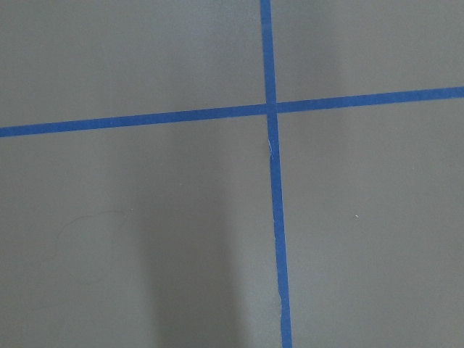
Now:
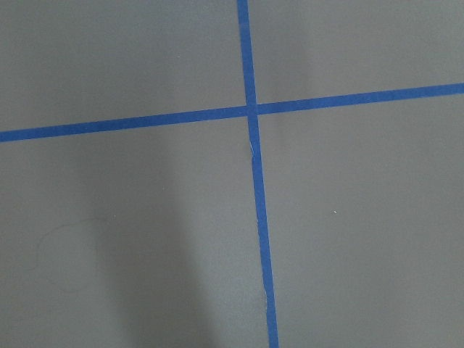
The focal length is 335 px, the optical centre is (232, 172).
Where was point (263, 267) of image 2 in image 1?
[279, 271]
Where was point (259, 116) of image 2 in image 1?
[278, 114]
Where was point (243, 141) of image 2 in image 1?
[262, 139]
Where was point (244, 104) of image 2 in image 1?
[264, 102]
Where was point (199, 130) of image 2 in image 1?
[218, 127]
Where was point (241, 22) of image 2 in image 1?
[263, 23]
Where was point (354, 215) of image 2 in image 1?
[378, 221]
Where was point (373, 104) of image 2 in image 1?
[399, 105]
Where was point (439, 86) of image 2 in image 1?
out of view
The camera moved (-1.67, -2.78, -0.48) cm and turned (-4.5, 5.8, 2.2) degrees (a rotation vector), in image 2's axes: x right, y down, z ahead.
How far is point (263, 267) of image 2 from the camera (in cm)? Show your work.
Match in image 1: (279, 271)
Lens distortion: small
Corrected for the turn = (279, 271) rotated by (4.5, -5.8, -2.2) degrees = (247, 241)
Shift in y = 241 - 267 = -26 px
Pixels from centre = 241 - 172 = 69 px
Depth = (focal length × move down - pixels from centre × move ahead) / shift = (335 × (-2.78) - 69 × (-0.48)) / (-26) = (-931.3 - (-33.12)) / (-26) = -898.18 / (-26) = 34.5 cm
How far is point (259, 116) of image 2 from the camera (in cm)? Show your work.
Match in image 1: (278, 114)
Lens distortion: small
Corrected for the turn = (278, 114) rotated by (4.5, -5.8, -2.2) degrees = (242, 86)
Shift in y = 86 - 116 = -30 px
Pixels from centre = 86 - 172 = -86 px
Depth = (focal length × move down - pixels from centre × move ahead) / shift = (335 × (-2.78) - (-86) × (-0.48)) / (-30) = (-931.3 - 41.28) / (-30) = -972.58 / (-30) = 32.4 cm
